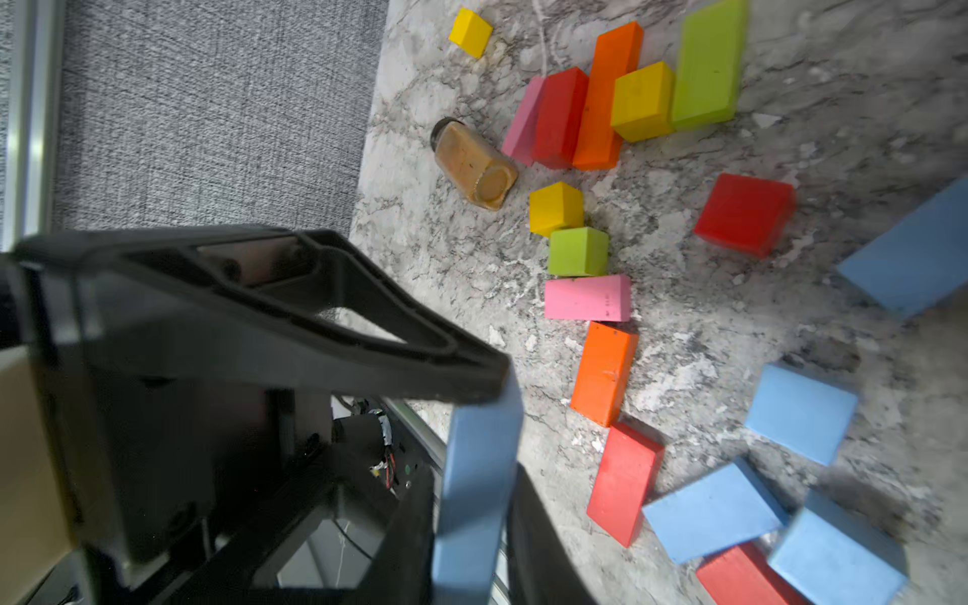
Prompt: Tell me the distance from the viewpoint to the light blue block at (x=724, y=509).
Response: Somewhere near 17.2 centimeters.

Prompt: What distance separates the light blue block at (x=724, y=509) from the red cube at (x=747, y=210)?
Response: Close to 14.0 centimeters.

